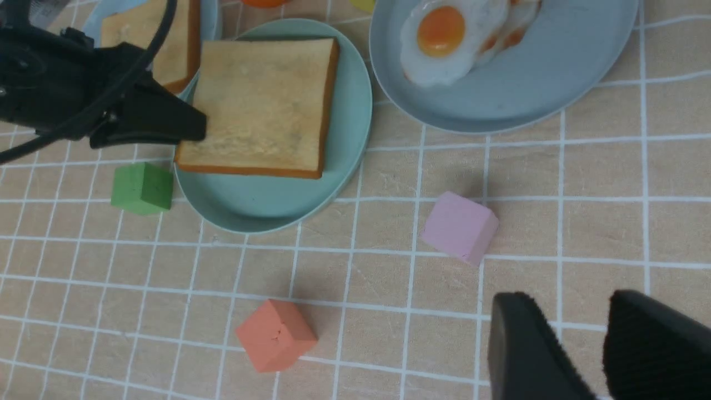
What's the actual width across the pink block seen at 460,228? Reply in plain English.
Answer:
Close to 1.7 inches.
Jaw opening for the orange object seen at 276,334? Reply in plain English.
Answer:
Around 1.8 inches, I'd say.
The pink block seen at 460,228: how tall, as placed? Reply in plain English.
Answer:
It's 1.3 inches tall.
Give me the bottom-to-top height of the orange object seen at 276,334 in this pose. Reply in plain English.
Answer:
It's 1.3 inches tall.
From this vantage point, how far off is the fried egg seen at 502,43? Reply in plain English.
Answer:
Maybe 14.2 inches.
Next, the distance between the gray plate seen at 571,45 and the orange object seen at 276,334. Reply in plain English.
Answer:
Just about 11.1 inches.
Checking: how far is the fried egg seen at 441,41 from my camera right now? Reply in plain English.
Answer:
That's 14.4 inches.
